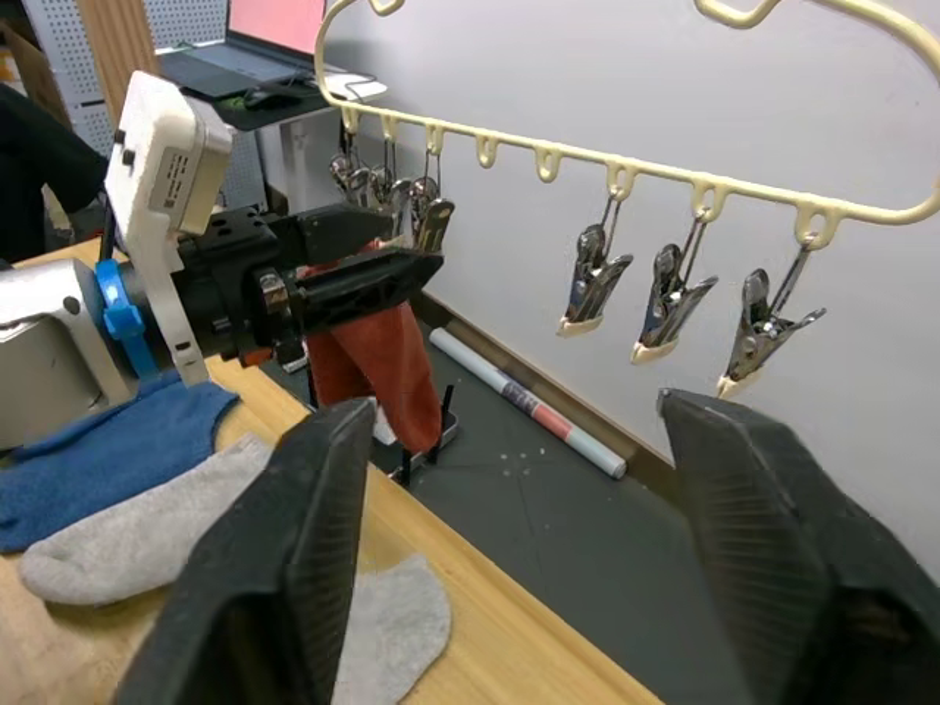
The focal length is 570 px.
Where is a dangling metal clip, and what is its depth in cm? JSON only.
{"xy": [595, 278], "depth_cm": 23.3}
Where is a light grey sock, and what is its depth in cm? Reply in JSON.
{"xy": [132, 547], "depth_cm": 34.5}
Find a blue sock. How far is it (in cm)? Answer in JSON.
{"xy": [93, 466], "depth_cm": 39.4}
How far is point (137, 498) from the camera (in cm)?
37.8
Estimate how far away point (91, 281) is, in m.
0.220
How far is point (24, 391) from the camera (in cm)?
19.9
